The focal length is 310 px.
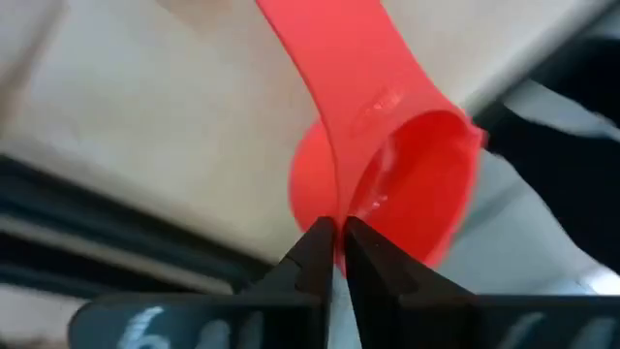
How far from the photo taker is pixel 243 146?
19.5cm

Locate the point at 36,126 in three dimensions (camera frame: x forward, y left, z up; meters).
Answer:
(0.157, 0.139, 0.026)

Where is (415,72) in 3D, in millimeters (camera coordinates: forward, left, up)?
(111, -37, 37)

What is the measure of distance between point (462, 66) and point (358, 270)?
17.2cm

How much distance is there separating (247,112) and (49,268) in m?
0.161

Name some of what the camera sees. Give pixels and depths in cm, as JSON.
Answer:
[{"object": "red measuring cup", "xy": [388, 184], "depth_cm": 14.7}]

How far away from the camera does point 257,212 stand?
23.4 cm

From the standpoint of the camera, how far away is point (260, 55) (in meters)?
0.163

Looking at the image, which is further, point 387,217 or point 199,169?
point 199,169

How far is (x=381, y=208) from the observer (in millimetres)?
148

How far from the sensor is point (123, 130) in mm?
169

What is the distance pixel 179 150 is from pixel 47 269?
116mm

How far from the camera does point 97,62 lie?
0.478 feet

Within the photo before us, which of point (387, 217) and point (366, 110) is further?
point (387, 217)

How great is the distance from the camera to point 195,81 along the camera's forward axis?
0.534 ft

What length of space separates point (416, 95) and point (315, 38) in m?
0.039

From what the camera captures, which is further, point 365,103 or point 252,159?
point 252,159

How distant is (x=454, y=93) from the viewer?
0.691ft
